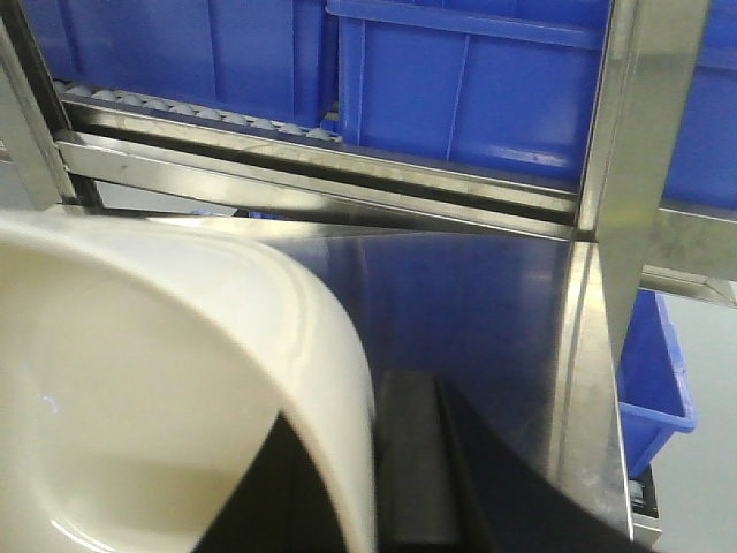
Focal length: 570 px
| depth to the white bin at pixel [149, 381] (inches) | 5.8 |
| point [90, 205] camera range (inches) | 27.1 |
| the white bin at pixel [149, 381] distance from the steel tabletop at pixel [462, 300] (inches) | 14.2 |
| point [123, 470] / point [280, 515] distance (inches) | 4.0 |
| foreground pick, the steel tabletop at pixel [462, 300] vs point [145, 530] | point [145, 530] |
